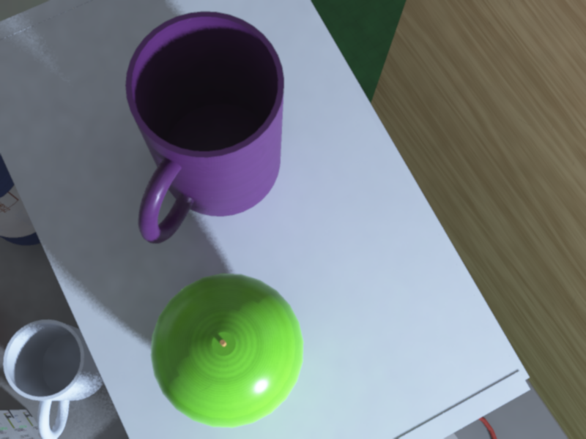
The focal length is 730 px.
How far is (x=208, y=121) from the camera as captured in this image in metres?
0.47

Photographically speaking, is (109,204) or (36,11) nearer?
(109,204)

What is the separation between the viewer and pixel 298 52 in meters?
0.48

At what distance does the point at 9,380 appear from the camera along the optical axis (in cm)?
64.0

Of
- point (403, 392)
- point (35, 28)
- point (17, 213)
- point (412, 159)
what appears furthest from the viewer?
point (412, 159)

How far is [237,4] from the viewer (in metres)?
0.49

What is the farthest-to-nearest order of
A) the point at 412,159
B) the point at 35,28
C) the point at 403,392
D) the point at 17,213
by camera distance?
the point at 412,159 > the point at 17,213 > the point at 35,28 > the point at 403,392

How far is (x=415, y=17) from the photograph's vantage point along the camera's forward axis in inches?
38.43

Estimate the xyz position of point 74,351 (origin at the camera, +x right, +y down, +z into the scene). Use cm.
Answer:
(-22.5, 13.6, 74.8)

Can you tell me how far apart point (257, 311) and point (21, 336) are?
1.223ft

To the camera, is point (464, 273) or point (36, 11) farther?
point (36, 11)

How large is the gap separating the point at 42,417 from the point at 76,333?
79 mm

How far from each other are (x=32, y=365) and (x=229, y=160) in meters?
0.46

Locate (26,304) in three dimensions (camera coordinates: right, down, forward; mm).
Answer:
(-279, 89, 762)

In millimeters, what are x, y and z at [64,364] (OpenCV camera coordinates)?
(-234, 149, 745)

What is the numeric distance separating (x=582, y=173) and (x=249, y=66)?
1.790ft

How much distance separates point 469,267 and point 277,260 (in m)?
0.93

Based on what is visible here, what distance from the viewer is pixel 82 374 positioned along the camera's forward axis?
650 millimetres

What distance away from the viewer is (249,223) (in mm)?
454

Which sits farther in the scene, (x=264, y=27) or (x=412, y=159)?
(x=412, y=159)

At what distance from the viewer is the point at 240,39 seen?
0.38m

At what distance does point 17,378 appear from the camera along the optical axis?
2.166 ft

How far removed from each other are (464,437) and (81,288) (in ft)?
1.53
